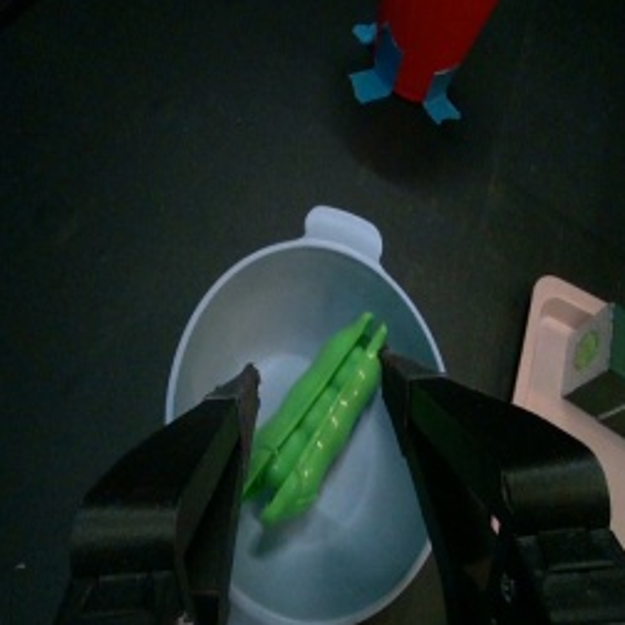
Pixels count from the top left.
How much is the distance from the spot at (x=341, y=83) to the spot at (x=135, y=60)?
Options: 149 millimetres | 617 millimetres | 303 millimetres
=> 149 millimetres
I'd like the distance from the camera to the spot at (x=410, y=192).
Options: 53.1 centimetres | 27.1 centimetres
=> 27.1 centimetres
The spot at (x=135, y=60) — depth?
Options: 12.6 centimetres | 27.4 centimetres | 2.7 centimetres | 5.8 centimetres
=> 27.4 centimetres
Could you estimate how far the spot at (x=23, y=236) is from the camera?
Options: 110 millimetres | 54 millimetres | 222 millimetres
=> 222 millimetres
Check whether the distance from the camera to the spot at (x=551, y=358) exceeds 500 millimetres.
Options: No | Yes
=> No
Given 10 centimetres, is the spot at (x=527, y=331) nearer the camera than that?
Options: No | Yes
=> No
